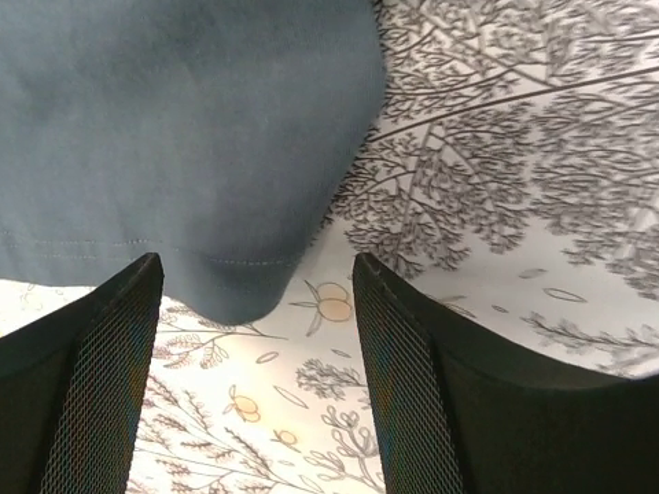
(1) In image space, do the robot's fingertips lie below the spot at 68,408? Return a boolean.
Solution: False
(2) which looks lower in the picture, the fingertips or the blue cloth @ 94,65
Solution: The fingertips
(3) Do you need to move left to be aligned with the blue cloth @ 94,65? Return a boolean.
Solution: True
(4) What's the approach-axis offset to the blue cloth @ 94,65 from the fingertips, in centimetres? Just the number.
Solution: 3.9
